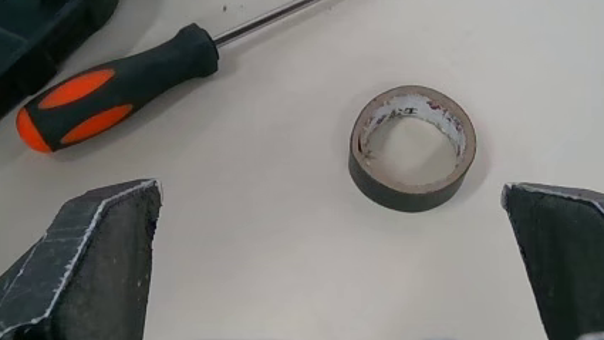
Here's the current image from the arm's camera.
For my lab report, what is the width of the tape roll, in millimetres?
49 mm.
Say the depth of the screwdriver at (94, 100). Use millimetres.
238 mm.
